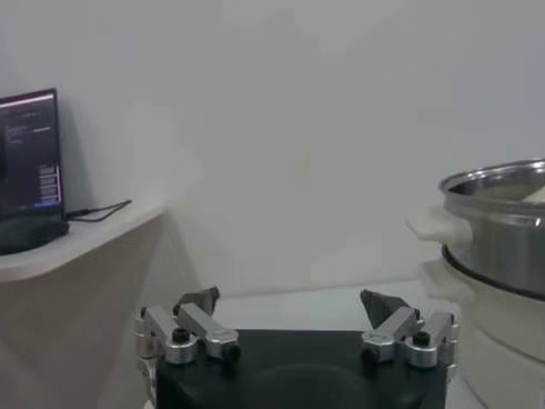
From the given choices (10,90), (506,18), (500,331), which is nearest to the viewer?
(500,331)

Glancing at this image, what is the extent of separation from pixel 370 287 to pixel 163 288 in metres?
0.42

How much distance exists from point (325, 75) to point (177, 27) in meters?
0.30

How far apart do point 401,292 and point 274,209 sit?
27.5cm

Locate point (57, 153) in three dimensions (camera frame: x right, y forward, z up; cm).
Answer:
(-42.3, 71.8, 9.9)

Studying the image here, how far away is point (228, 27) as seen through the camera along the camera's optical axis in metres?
0.68

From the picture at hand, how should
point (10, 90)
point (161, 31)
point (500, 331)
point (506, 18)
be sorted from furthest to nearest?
point (10, 90), point (161, 31), point (506, 18), point (500, 331)

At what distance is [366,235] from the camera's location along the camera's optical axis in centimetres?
68.5

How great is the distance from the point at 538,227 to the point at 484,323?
0.11 meters

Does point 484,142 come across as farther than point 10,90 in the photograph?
No

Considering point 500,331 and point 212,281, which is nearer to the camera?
point 500,331

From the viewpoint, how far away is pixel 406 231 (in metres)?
0.67

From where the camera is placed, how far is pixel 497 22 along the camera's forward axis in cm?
59.9

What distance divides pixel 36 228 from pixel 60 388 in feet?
1.82

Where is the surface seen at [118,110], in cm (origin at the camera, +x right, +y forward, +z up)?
(-30.9, 73.4, 18.8)

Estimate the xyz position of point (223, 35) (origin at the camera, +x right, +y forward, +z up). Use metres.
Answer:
(-0.090, 0.678, 0.314)

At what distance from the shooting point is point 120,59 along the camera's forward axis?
71.9 centimetres

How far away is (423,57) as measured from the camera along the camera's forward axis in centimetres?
62.6

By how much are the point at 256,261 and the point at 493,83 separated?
1.739 feet

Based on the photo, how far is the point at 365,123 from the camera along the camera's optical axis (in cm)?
65.8

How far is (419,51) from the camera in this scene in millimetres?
626

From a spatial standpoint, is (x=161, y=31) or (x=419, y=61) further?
(x=161, y=31)

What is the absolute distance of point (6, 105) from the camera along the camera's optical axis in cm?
73.7
